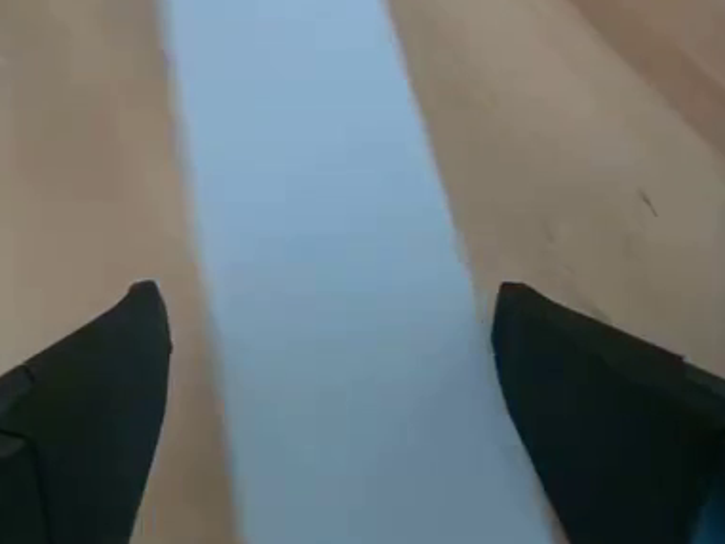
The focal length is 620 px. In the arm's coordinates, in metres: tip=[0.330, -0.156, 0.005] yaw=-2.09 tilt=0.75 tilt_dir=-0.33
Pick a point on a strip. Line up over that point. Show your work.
Strip: pixel (305, 210)
Going straight down, the gripper lands at: (345, 328)
Error right in the picture ≈ -0.007 m
Error up in the picture ≈ 0.025 m
Picture right, in the arm's axes = (cos(yaw), sin(yaw)) = (cos(-2.09), sin(-2.09)) = (-0.496, -0.868)
Picture up, in the arm's axes = (-sin(yaw), cos(yaw)) = (0.868, -0.496)
Move = error right · picture right + error up · picture up = -0.007 · (-0.496, -0.868) + 0.025 · (0.868, -0.496) = (0.025, -0.006) m
New position = tip + move = (0.330, -0.156) + (0.025, -0.006) = (0.355, -0.162) m
Length of the move = √(0.025² + (-0.006)²) = 0.026 m
Lined up to begin with (within 0.02 m)? 0.026 ≥ 0.02, so no
